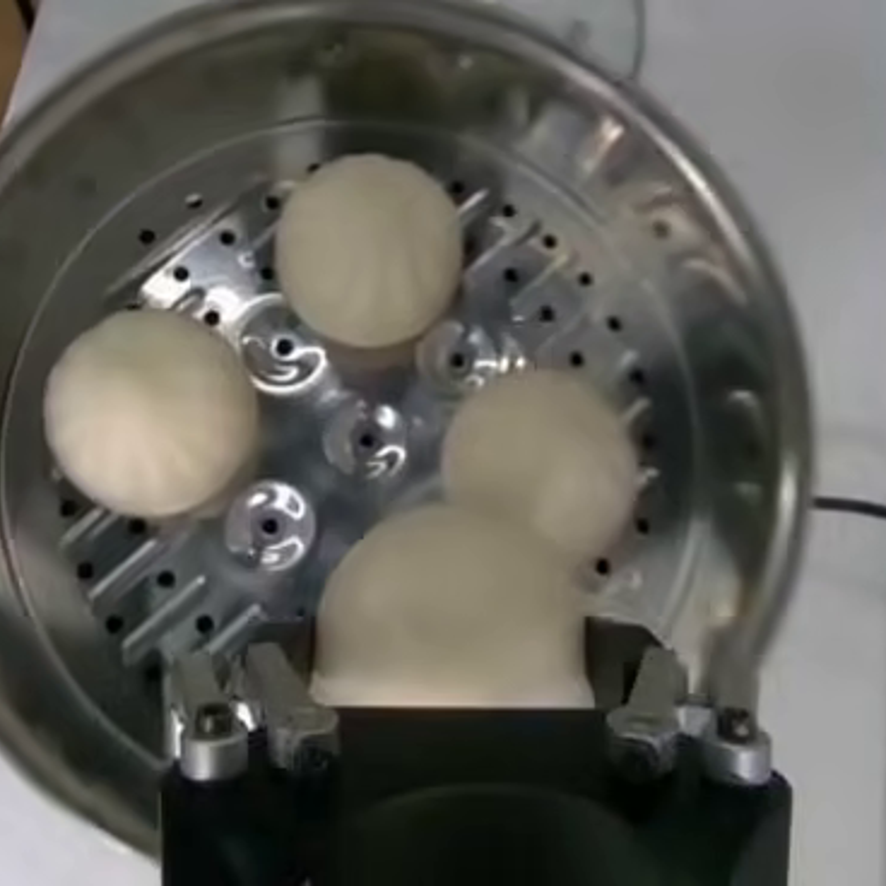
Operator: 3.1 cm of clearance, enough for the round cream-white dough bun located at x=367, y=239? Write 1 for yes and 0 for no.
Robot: 0
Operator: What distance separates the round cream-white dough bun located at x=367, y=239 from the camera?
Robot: 29.3 cm
